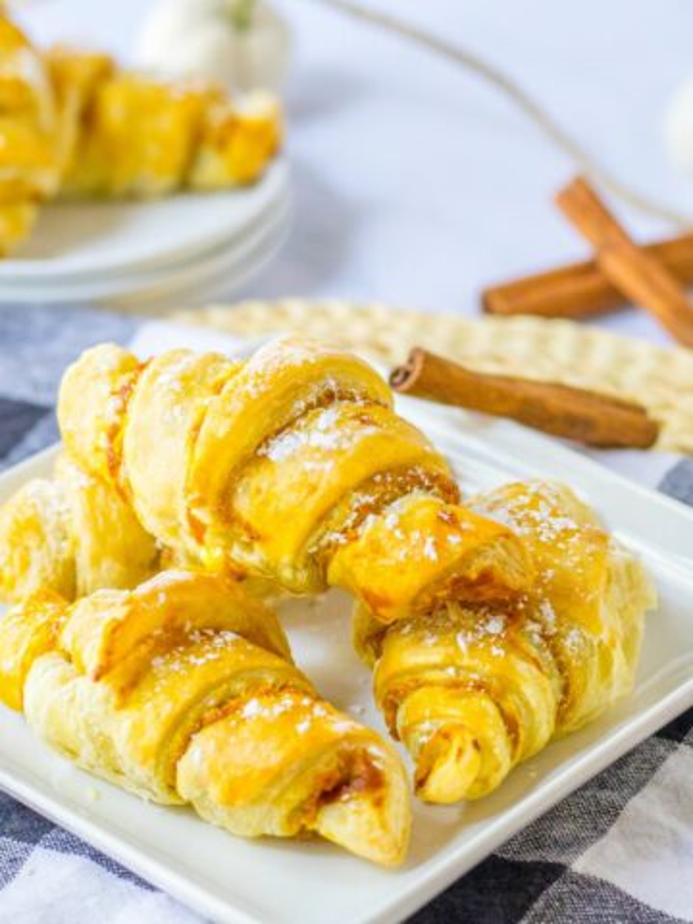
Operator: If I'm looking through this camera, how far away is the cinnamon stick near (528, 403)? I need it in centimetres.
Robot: About 65.2 centimetres
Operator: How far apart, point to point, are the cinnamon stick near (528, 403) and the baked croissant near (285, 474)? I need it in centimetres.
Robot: About 13.9 centimetres
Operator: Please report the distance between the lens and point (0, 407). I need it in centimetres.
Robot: About 69.9 centimetres
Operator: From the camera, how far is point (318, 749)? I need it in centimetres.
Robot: About 49.9 centimetres
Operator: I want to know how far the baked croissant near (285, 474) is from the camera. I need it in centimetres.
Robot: About 52.9 centimetres
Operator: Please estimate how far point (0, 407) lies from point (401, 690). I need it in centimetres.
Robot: About 21.7 centimetres
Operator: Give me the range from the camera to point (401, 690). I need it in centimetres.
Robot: About 52.6 centimetres
